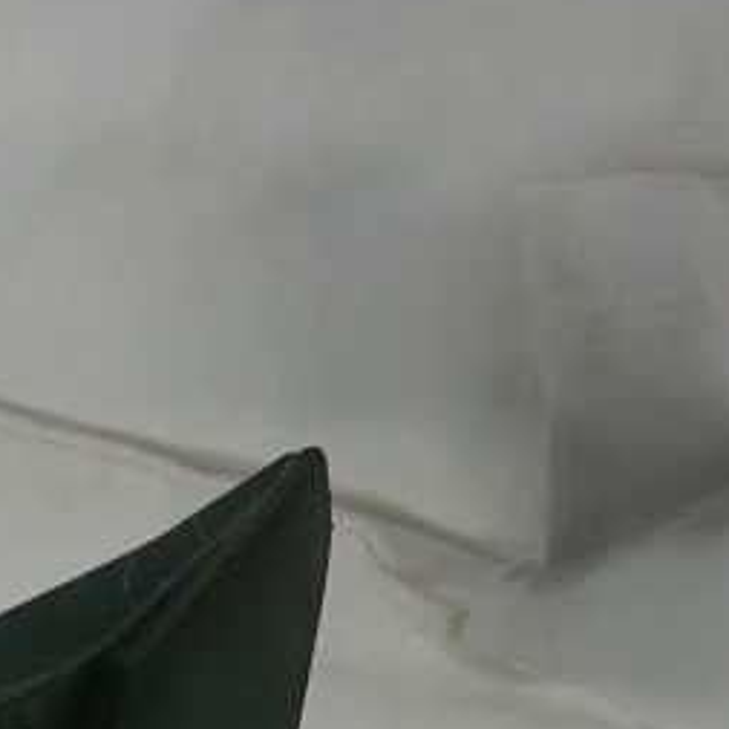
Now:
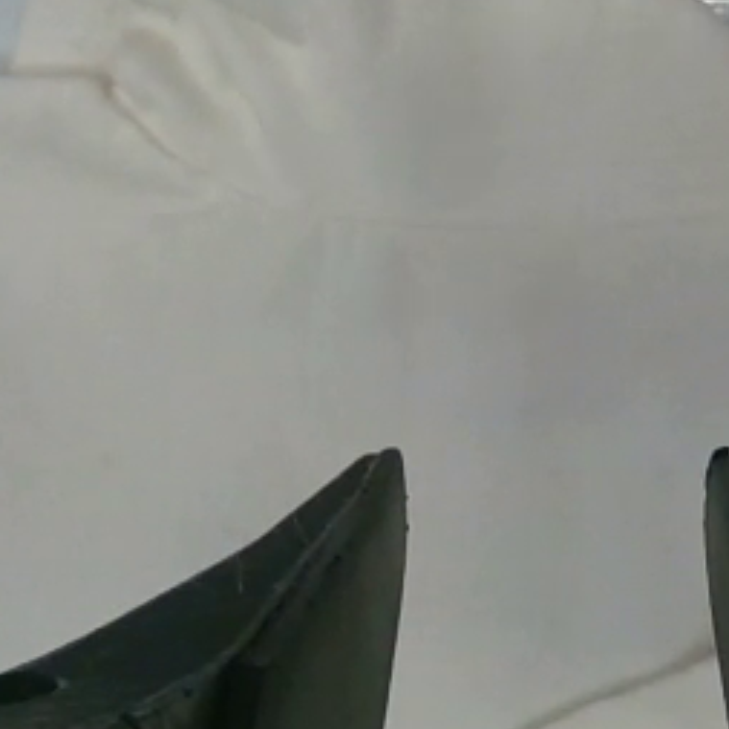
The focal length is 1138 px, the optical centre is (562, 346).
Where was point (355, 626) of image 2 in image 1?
on the gripper
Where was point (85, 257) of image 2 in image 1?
out of view
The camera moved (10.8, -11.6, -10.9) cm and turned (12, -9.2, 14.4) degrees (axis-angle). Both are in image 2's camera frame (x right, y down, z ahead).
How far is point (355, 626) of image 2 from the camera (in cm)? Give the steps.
Match in image 1: it moves with the camera, so can't triangulate
Depth by eye ≈ 11.4 cm
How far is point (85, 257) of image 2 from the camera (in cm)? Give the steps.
Match in image 1: out of view, so can't triangulate
Depth by eye ≈ 24.0 cm
